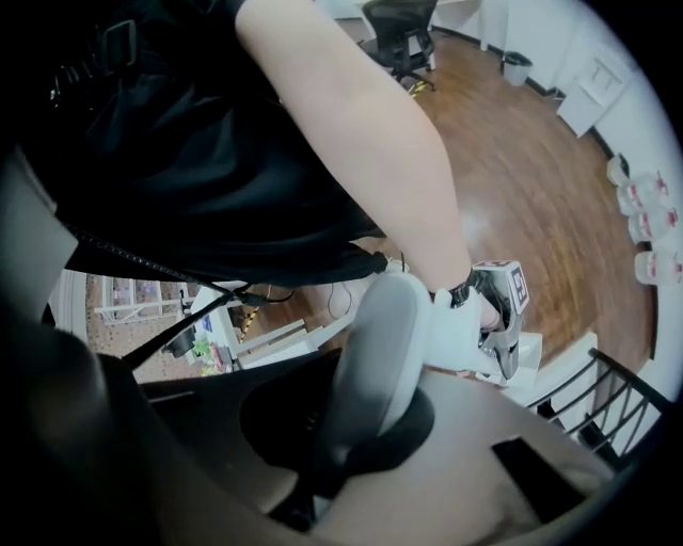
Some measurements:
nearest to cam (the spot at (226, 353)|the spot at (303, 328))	the spot at (226, 353)
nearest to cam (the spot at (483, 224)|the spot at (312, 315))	the spot at (483, 224)
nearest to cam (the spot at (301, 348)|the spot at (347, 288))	the spot at (301, 348)
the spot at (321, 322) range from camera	146 centimetres
